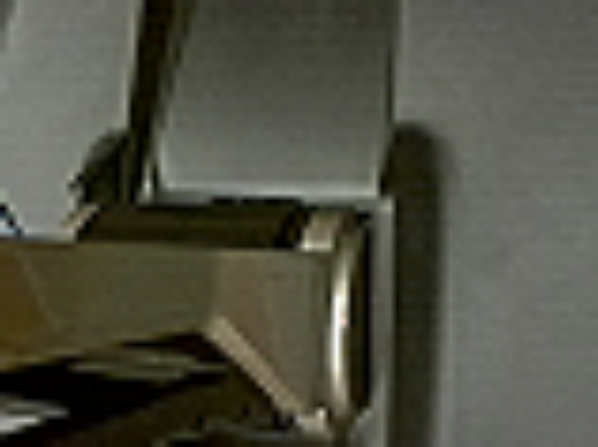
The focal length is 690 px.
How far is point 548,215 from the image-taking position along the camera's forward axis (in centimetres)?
37.8

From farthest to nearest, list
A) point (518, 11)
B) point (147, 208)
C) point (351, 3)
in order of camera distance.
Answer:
point (351, 3) → point (518, 11) → point (147, 208)

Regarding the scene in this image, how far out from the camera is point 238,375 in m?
0.28

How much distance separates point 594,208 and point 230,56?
26.0 centimetres

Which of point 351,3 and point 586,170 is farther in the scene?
point 351,3

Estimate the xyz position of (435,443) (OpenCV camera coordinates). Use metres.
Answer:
(0.071, 0.115, 0.368)

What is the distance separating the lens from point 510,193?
1.255ft

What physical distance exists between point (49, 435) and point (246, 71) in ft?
1.11

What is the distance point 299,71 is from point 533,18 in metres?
0.15

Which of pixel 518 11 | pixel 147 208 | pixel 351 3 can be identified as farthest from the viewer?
pixel 351 3

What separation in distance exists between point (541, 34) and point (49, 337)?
0.33m

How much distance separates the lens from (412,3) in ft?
1.35

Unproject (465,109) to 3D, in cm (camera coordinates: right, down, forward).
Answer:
(9.5, -6.5, 39.4)

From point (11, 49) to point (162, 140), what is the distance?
0.492 ft

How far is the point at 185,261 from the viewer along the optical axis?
0.24m

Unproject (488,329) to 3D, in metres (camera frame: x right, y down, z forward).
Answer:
(0.100, 0.056, 0.373)

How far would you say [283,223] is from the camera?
1.118 feet

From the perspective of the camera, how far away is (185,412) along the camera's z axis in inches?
9.59

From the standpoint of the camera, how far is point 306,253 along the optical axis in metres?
0.31

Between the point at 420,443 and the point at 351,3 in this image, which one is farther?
the point at 351,3

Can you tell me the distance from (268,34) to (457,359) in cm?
25.6

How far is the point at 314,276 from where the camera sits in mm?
315

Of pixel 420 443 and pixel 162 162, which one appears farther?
pixel 162 162
